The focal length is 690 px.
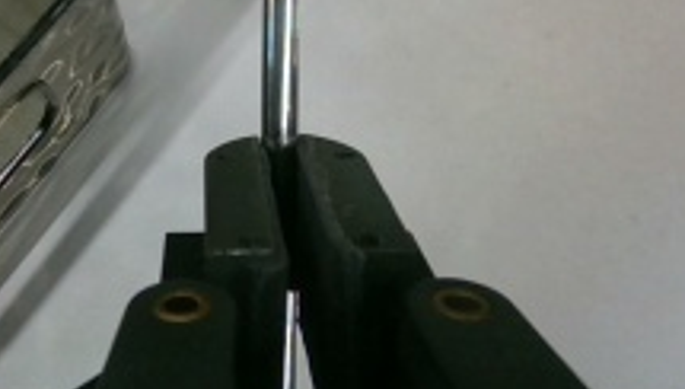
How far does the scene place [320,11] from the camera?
0.750ft

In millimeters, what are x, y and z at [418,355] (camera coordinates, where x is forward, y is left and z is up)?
(67, -7, -15)

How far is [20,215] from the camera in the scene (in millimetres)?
200

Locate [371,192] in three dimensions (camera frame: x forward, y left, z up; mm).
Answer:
(84, -3, 0)

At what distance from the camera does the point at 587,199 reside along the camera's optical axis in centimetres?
23.4

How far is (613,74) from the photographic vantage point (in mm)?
243

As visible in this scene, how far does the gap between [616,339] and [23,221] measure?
0.184 meters

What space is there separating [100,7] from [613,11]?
17.3 centimetres

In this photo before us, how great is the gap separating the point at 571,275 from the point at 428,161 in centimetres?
5.5

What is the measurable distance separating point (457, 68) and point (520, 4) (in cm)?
3.2

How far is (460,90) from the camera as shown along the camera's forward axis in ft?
0.763

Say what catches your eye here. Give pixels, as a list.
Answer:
- thin metal chopstick (275, 4)

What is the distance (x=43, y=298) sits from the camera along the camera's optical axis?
0.198 meters

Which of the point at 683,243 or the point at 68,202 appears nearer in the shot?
the point at 68,202

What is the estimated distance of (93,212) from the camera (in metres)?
0.205

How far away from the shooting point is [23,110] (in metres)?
0.153

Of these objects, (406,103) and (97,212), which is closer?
(97,212)

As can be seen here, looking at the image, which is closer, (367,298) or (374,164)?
(367,298)
